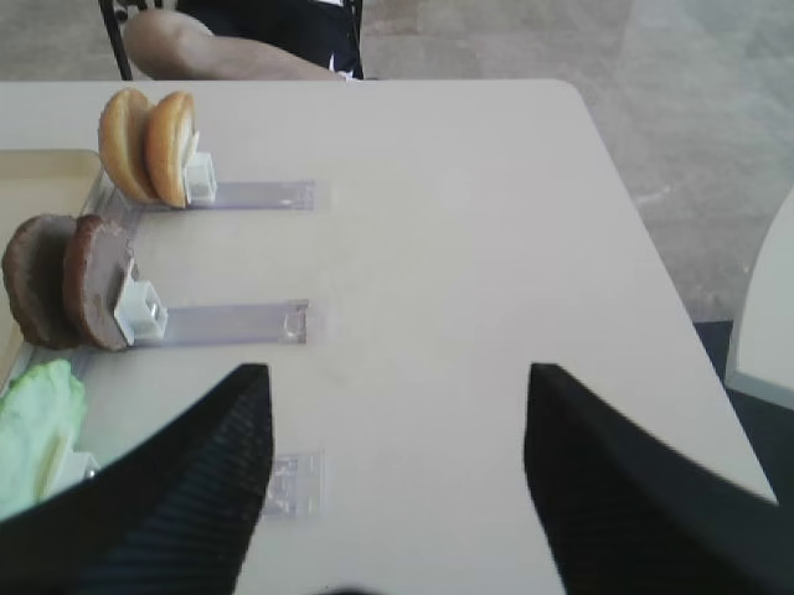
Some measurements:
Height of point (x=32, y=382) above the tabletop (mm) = 96
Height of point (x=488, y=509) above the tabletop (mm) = 0
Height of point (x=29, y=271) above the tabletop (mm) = 80
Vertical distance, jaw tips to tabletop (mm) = 248
